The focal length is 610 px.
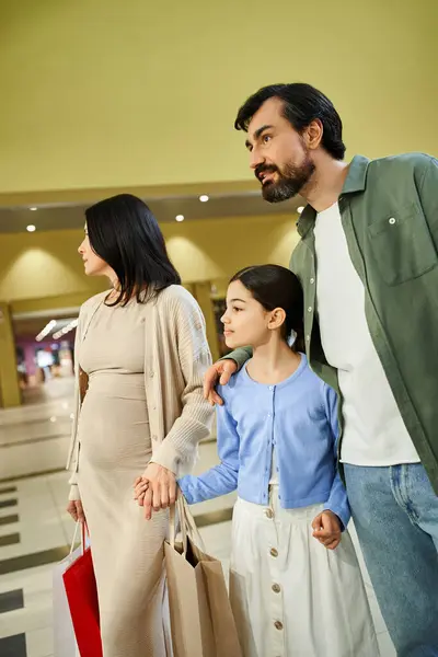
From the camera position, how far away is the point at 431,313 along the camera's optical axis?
1.26 meters

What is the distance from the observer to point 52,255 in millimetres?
13227

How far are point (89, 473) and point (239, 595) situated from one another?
53 cm

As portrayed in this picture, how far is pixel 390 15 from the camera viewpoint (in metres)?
6.52

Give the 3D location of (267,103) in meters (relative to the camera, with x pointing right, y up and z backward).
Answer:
(0.12, 0.53, -1.46)

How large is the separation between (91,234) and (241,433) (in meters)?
0.72

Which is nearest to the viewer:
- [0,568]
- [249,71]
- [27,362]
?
[0,568]

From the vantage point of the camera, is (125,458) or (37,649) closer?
(125,458)

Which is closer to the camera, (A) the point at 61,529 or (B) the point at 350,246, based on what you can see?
(B) the point at 350,246

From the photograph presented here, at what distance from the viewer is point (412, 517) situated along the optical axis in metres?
1.33

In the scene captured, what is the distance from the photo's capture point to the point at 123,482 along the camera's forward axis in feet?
5.63

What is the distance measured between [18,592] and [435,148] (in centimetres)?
622

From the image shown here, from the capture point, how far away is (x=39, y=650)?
2658mm

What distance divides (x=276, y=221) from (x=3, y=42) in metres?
9.54

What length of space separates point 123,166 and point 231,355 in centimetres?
508

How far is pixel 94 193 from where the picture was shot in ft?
21.2

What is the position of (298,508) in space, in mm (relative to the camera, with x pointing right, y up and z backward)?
(191, -434, -1480)

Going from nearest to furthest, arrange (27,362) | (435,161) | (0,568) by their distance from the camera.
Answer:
(435,161) < (0,568) < (27,362)

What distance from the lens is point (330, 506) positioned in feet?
4.81

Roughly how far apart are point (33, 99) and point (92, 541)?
17.3 feet

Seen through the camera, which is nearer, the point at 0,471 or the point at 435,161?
the point at 435,161

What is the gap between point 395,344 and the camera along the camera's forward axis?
127 centimetres

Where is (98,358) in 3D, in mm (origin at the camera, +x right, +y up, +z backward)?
(-346, -86, -1757)
